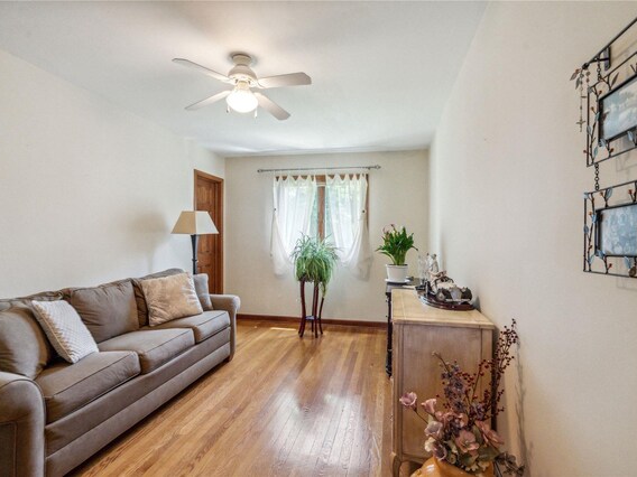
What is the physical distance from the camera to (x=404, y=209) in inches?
167

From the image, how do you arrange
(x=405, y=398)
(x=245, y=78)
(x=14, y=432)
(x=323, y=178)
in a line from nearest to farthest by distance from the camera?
(x=405, y=398) < (x=14, y=432) < (x=245, y=78) < (x=323, y=178)

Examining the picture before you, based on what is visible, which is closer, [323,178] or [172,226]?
[172,226]

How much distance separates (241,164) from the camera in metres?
4.75

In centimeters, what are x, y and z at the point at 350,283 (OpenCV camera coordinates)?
(46, 66, 440)

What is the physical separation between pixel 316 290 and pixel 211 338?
1.63 m

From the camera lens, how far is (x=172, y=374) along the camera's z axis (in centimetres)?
233

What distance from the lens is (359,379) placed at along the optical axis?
280 centimetres

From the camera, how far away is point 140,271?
10.5 feet

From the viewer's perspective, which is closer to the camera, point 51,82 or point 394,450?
point 394,450

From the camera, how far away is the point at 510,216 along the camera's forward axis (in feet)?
4.21

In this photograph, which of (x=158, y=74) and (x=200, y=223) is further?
(x=200, y=223)

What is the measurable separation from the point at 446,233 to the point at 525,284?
5.54ft

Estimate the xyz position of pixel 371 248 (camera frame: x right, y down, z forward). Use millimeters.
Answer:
(762, 137, 4336)

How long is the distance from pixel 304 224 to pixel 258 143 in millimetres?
1272

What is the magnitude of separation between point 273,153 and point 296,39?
9.05ft

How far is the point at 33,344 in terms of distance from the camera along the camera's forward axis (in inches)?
68.2

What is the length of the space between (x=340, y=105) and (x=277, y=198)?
200cm

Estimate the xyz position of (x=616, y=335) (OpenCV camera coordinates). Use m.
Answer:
(0.68, 0.22, 0.69)

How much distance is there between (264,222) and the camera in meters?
4.67

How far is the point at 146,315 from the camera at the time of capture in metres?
2.72

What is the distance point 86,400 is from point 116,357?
0.28 meters

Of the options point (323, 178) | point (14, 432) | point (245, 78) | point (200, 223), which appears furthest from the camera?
point (323, 178)
